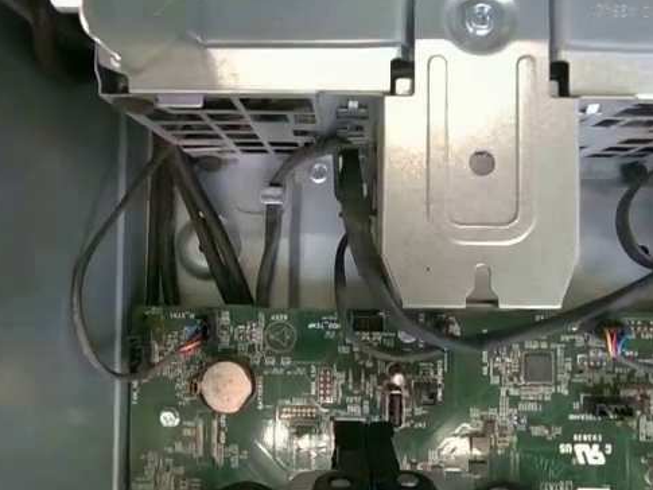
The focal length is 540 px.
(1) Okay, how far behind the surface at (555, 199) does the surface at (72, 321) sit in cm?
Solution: 4.4 centimeters
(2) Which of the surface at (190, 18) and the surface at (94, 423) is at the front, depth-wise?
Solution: the surface at (190, 18)
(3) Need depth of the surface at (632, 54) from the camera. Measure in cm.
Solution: 13.2 centimeters
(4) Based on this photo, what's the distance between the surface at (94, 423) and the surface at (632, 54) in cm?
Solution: 20.3 centimeters
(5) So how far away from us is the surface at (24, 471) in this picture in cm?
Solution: 14.8 centimeters
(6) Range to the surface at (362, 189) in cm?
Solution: 14.7 centimeters
